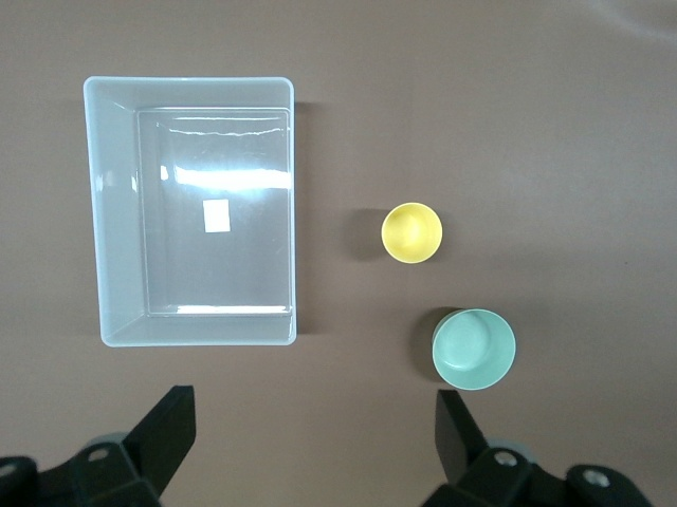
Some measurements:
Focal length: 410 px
[INFO] the bowl at x=475, y=348 range from camera: 620mm
[INFO] viewer distance to the spot at x=197, y=353: 607mm
[INFO] cup in view: yes
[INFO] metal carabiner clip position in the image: no metal carabiner clip visible
[INFO] the spot at x=133, y=132 depth: 565mm
